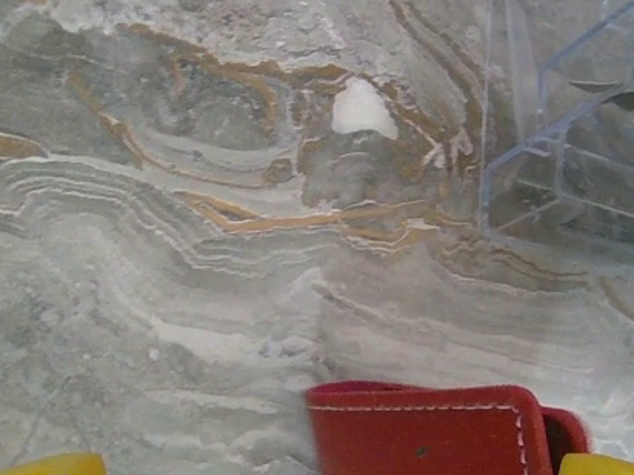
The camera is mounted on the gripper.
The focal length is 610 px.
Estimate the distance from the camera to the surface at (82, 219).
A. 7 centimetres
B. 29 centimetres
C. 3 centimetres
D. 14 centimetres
D.
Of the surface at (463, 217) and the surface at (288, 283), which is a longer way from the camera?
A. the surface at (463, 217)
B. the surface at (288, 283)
A.
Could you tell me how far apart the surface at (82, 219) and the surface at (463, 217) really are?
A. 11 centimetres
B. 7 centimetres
A.
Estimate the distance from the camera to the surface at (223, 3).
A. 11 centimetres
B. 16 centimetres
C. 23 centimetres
B.
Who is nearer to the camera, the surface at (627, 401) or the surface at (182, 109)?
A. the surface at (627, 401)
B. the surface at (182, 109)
B.
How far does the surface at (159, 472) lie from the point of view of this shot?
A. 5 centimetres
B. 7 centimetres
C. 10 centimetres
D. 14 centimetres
D.
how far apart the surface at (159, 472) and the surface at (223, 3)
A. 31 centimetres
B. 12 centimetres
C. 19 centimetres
B.
